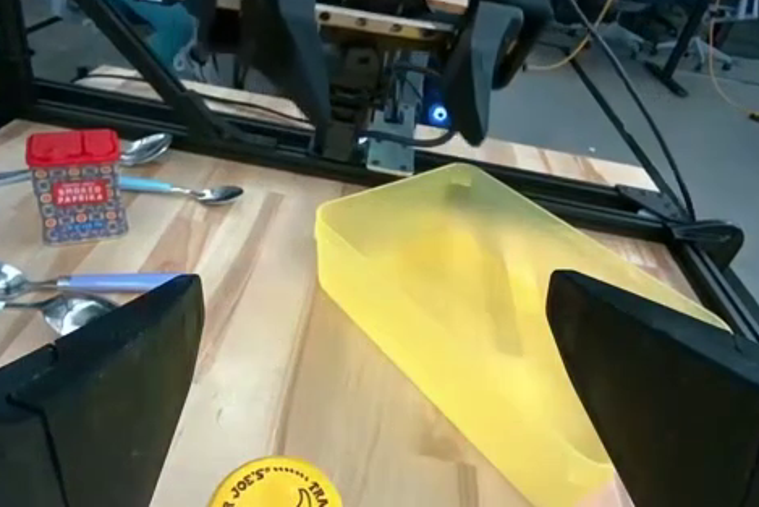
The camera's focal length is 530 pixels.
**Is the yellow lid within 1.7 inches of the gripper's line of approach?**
No.

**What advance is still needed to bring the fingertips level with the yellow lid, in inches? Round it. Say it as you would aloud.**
Two inches.

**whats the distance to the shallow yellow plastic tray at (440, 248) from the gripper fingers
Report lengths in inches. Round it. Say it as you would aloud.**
Sixteen inches.

